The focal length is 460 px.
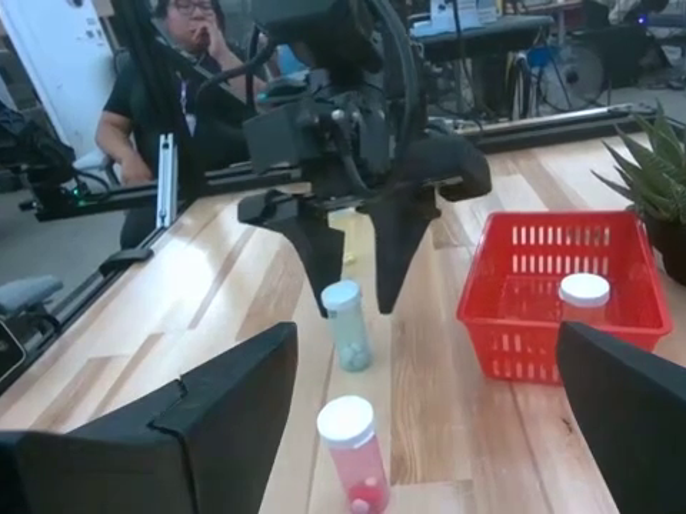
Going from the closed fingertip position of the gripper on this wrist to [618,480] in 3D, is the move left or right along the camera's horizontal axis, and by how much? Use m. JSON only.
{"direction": "right", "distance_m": 0.029}

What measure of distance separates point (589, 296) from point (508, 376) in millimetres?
78

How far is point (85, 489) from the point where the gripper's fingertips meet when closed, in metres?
0.077

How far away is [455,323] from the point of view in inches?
13.91

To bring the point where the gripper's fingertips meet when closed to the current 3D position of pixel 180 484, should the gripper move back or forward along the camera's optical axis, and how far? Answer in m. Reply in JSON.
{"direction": "back", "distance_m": 0.047}

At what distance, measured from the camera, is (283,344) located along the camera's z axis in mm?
96

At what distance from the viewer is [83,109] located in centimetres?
375.9

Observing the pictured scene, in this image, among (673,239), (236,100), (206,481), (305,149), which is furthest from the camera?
(236,100)

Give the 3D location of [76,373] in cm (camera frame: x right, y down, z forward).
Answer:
(-22.1, 9.7, 40.4)

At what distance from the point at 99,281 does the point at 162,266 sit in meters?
0.071

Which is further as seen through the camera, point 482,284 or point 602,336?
point 482,284

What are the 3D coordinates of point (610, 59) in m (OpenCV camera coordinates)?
(1.982, -1.466, 3.244)

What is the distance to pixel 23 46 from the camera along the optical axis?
3.527 metres

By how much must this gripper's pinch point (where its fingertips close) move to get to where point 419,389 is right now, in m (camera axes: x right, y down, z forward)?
(0.030, 0.068, 0.194)

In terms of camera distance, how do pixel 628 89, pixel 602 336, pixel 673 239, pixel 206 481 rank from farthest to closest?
pixel 628 89
pixel 673 239
pixel 602 336
pixel 206 481

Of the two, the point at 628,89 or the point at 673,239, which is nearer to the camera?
the point at 673,239

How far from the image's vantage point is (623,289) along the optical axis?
1.045 feet

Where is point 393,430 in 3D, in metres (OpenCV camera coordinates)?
(0.031, 0.104, 0.276)

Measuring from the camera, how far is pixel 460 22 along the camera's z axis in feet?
4.058

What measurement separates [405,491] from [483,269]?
16.2cm

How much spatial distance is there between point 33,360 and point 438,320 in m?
0.360

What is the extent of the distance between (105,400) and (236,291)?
15.2cm

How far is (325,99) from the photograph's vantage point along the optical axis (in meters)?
0.279

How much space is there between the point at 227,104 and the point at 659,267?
0.683 m

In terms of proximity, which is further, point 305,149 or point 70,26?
point 70,26

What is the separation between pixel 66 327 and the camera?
1.583 ft

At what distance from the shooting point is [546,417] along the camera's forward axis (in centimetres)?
25.9
